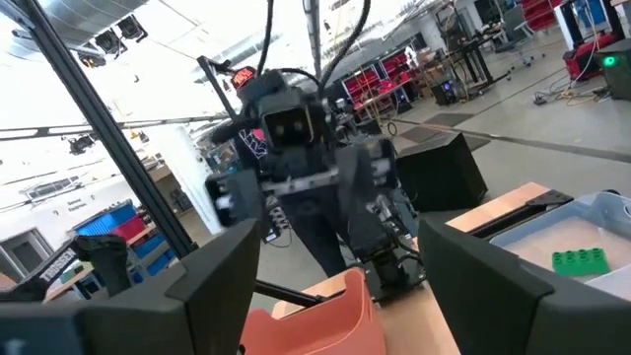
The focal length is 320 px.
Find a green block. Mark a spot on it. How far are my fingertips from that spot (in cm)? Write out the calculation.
Where the fingertips would meet: pixel (344, 229), depth ≈ 10.9 cm
Green block: pixel (582, 258), depth ≈ 46.6 cm
Ahead = object depth - fingertip depth = 46.6 - 10.9 = 35.7 cm
Right of the fingertips ≈ 38.7 cm
Down from the fingertips ≈ 10.6 cm
Straight-line distance = √(ahead² + right² + down²) = √(35.7² + 38.7² + 10.6²) = 53.7 cm
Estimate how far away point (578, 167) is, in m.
2.174
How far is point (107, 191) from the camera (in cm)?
446.3
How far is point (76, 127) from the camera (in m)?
3.398
